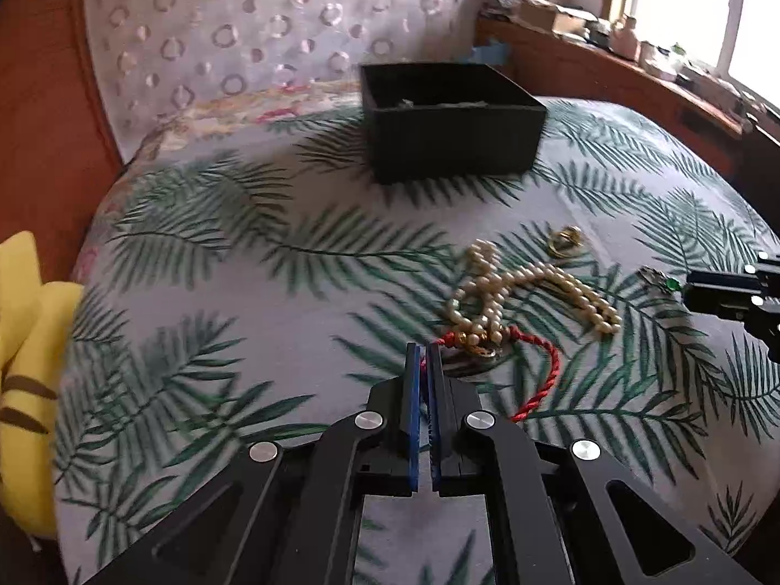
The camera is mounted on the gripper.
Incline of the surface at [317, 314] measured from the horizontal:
0 degrees
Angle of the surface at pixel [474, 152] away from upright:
1 degree
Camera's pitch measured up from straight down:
38 degrees
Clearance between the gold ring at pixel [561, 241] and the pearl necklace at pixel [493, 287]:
1.5 centimeters
